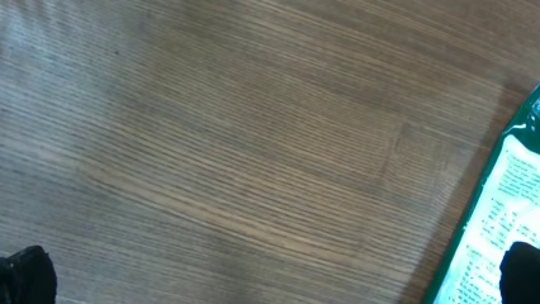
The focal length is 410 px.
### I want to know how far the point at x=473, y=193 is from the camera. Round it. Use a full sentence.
Measured from the camera, the point at x=473, y=193 is 10 inches away.

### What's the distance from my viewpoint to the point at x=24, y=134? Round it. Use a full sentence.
Relative to the camera, the point at x=24, y=134 sits at a depth of 9 inches.

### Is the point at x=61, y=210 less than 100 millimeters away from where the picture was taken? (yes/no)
No

